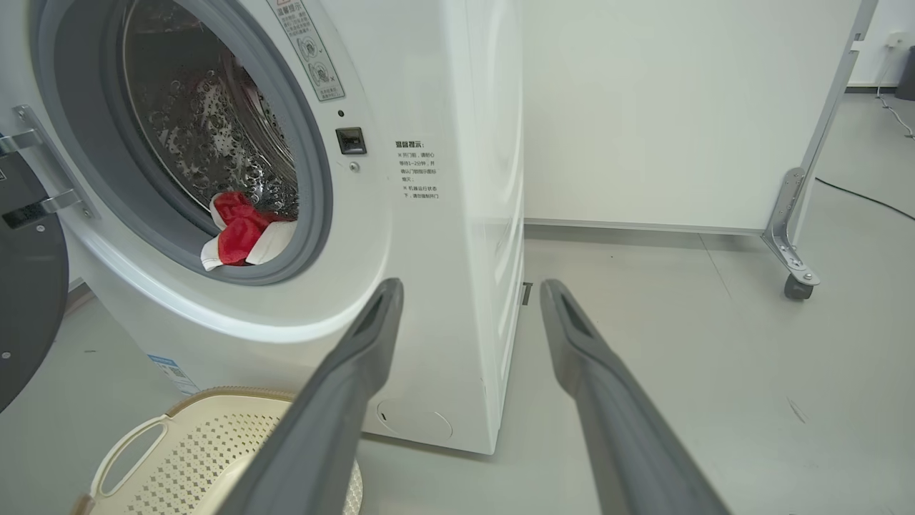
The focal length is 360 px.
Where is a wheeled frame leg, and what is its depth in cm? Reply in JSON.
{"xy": [802, 281], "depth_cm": 68.6}
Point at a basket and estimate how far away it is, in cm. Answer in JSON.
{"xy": [217, 426], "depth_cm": 50.9}
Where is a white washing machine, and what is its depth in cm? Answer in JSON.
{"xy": [332, 108], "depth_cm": 27.3}
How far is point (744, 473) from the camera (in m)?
0.468
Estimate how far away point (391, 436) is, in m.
0.536
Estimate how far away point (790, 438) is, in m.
0.498
